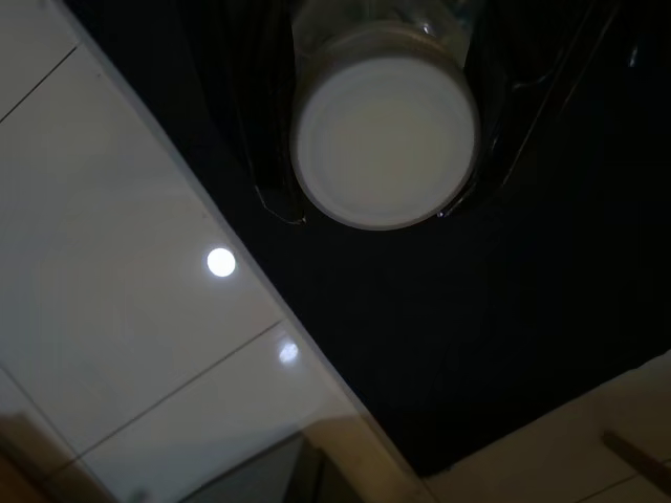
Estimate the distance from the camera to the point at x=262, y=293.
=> 809mm
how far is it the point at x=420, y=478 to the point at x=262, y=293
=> 511mm
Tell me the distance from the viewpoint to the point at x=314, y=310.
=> 809mm
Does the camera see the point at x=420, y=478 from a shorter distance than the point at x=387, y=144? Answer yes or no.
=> no
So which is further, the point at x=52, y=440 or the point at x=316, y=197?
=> the point at x=52, y=440
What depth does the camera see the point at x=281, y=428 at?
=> 872mm
